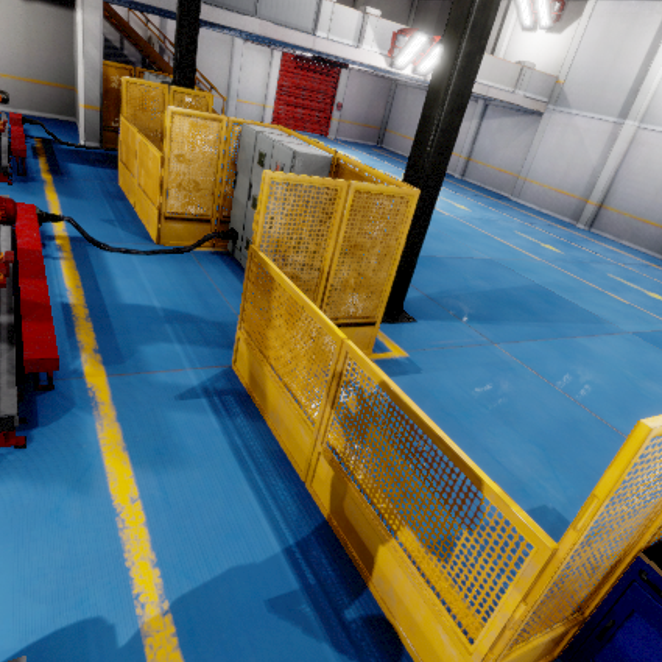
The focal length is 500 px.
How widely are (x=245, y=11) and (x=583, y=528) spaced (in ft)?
55.7

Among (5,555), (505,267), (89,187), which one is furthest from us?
(505,267)

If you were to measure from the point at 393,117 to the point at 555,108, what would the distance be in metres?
11.8

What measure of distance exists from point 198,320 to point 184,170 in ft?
10.4

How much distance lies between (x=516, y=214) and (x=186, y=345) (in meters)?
18.0

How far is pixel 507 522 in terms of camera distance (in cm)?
455

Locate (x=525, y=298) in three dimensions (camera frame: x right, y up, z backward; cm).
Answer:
(417, 67, -1084)

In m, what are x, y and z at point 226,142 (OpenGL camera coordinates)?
(-1.77, 3.15, -8.56)

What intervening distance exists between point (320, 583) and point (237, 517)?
0.83m

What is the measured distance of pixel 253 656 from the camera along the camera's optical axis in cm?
298

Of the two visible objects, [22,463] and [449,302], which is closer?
[22,463]

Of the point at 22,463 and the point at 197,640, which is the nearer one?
the point at 197,640

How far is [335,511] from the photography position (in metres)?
4.00

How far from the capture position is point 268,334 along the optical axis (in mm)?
4981

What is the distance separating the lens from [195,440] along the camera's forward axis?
4.60 metres

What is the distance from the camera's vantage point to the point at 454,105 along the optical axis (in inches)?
269

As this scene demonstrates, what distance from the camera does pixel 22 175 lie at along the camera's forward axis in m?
10.6

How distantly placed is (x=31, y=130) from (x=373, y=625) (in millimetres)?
16599

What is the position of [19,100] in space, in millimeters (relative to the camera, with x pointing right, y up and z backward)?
(-10149, 7450, -16439)

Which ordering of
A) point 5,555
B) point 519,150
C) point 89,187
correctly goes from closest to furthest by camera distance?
point 5,555
point 89,187
point 519,150

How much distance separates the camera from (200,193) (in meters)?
8.78

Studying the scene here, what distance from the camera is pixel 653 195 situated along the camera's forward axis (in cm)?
1900

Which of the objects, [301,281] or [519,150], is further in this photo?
[519,150]
